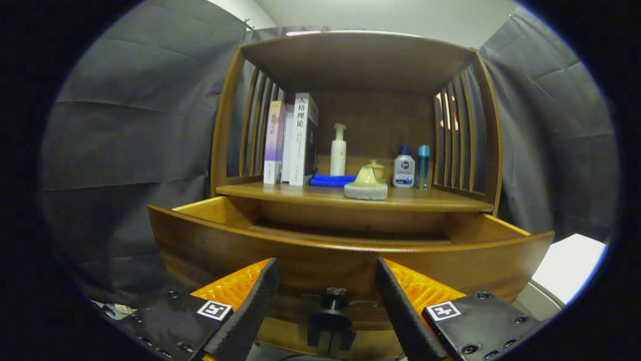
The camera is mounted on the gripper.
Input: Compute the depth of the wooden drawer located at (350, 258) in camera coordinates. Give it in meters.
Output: I'd say 0.145 m.
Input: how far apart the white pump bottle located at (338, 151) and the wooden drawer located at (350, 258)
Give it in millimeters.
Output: About 442 mm apart.
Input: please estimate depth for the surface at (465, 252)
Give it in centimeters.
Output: 13.1 cm from the camera.
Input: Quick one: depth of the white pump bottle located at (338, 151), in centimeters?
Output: The camera is 55.4 cm from the white pump bottle located at (338, 151).
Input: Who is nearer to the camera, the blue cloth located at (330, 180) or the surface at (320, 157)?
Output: That's the blue cloth located at (330, 180).
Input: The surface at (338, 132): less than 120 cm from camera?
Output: Yes.
